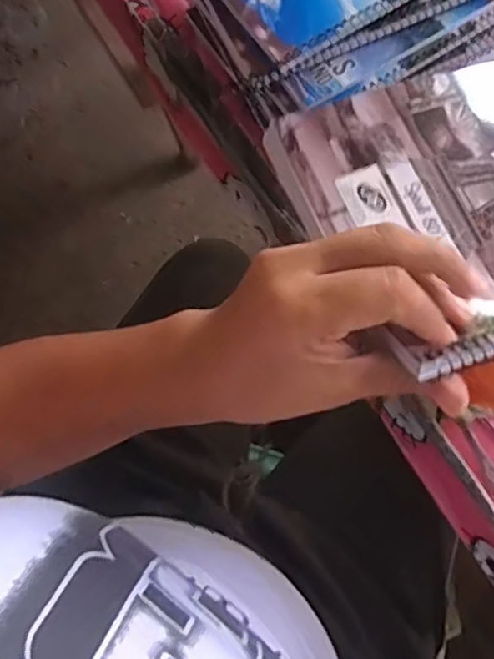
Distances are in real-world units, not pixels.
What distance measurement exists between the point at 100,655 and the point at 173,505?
22.4 cm

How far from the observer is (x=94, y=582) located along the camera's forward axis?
0.233 meters

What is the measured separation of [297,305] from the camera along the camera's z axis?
8.37 inches

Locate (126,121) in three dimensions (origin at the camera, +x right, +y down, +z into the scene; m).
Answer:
(-0.267, -0.466, 1.280)

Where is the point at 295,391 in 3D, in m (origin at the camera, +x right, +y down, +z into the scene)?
(0.020, 0.023, 0.245)

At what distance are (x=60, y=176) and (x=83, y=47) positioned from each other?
295mm

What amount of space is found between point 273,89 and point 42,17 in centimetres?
121.5

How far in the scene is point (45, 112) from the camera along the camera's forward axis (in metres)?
1.325

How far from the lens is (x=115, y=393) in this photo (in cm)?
28.8

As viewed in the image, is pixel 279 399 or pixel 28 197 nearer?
pixel 279 399

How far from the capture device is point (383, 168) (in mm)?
281

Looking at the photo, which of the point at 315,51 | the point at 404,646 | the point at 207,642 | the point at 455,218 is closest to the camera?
the point at 207,642

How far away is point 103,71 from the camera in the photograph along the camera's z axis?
1.274 meters

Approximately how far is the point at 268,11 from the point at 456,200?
7.09 inches

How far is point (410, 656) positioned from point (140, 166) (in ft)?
3.496

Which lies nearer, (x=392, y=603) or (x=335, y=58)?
(x=335, y=58)

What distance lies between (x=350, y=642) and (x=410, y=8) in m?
0.476

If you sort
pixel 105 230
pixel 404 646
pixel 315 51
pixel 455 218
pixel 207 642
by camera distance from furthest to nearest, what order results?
pixel 105 230 → pixel 404 646 → pixel 315 51 → pixel 455 218 → pixel 207 642

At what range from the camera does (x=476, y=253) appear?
10.75 inches

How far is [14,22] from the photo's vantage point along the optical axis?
1.347 meters

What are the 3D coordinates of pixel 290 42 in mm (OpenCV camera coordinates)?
(27, -180, 344)

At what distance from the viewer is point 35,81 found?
133.5cm
